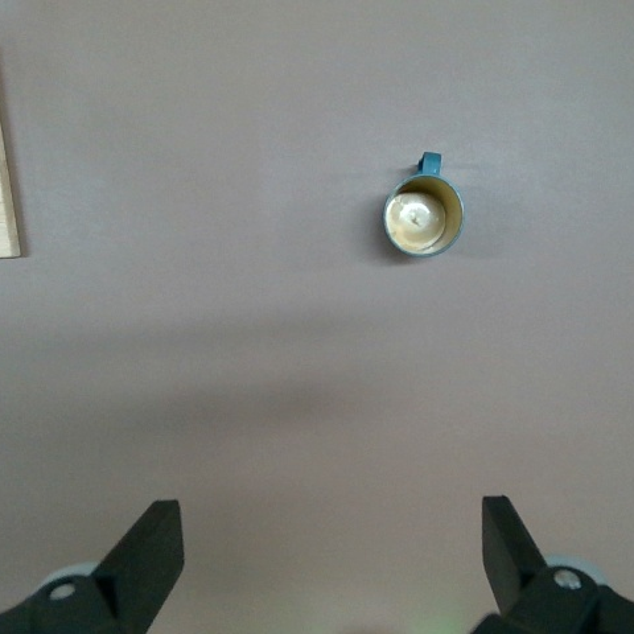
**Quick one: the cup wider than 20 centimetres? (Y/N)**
N

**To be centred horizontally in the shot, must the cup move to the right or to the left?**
left

